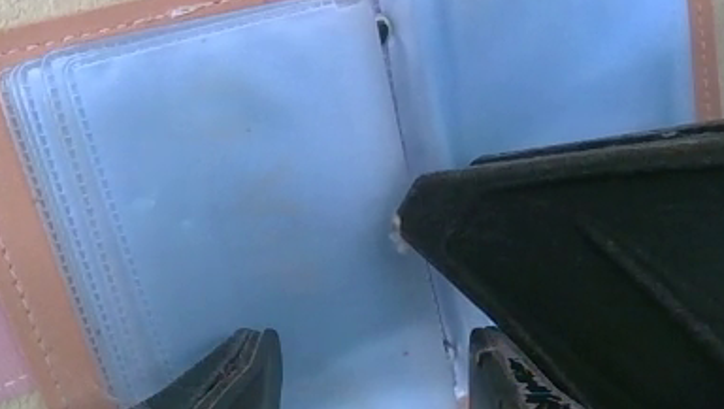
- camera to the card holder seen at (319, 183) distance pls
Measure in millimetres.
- 164 millimetres.
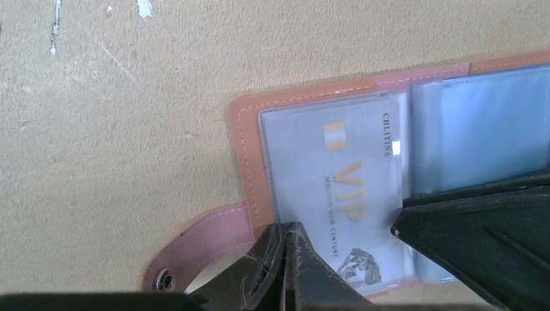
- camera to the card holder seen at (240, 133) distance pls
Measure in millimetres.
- 143 millimetres.
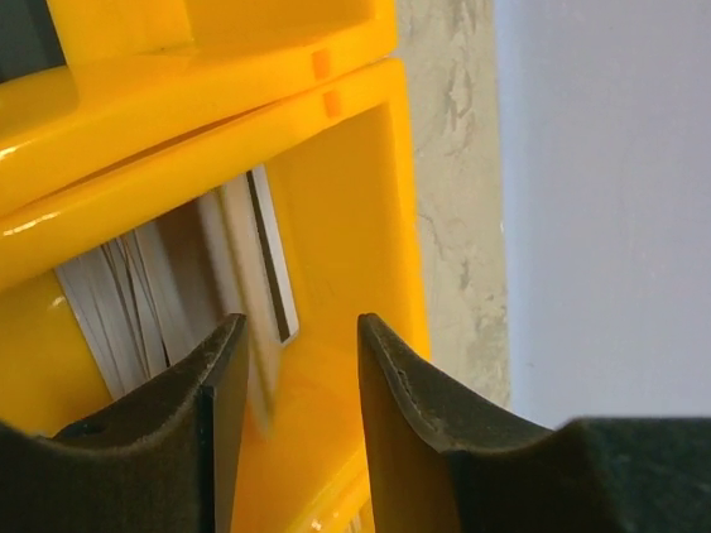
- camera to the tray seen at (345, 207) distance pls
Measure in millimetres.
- 181 millimetres.
